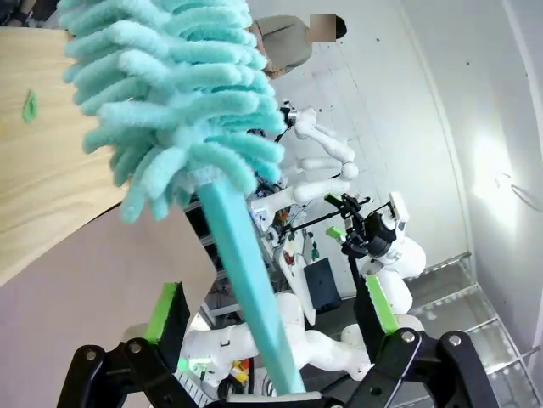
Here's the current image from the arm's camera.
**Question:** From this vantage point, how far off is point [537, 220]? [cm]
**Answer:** Depth: 214.9 cm.

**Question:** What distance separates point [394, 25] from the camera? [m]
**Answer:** Estimated at 2.838 m.

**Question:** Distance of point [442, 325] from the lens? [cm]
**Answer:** 304.8 cm from the camera.

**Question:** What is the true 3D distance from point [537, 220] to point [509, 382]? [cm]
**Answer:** I'd say 174.2 cm.

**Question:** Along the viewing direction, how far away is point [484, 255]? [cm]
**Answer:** 327.6 cm, roughly.

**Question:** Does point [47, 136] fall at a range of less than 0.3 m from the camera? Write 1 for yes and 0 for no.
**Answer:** 1

